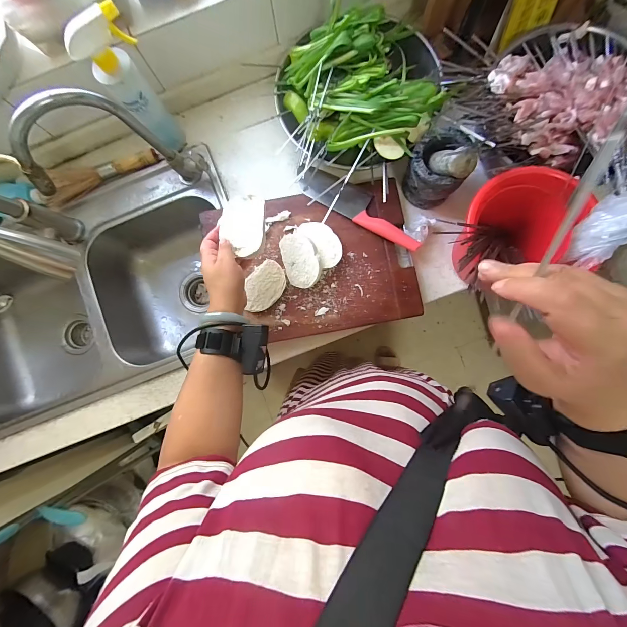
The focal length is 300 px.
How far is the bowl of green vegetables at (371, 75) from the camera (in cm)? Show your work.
Edges: (277, 93), (445, 93)
Real size parallel to the image plane ≈ 30.0 cm
Size in pixels = 445 - 277 = 168 px
Distance from the camera = focal length * real size / size in pixels = 300 * 30.0 / 168 = 53.6 cm
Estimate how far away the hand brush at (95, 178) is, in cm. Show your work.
Edges: (53, 182), (163, 159)
Real size parallel to the image plane ≈ 23.4 cm
Size in pixels = sqrt((163 - 53)^2 + (182 - 159)^2) = 112 px
Distance from the camera = focal length * real size / size in pixels = 300 * 23.4 / 112 = 62.7 cm
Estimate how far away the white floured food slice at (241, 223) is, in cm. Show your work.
Edges: (241, 196), (241, 258)
Real size parallel to the image plane ≈ 10.0 cm
Size in pixels = 258 - 196 = 62 px
Distance from the camera = focal length * real size / size in pixels = 300 * 10.0 / 62 = 48.4 cm
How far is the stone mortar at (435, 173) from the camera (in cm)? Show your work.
Edges: (468, 136), (408, 202)
Real size parallel to the image plane ≈ 16.5 cm
Size in pixels = sqrt((468 - 408)^2 + (202 - 136)^2) = 89 px
Distance from the camera = focal length * real size / size in pixels = 300 * 16.5 / 89 = 55.6 cm
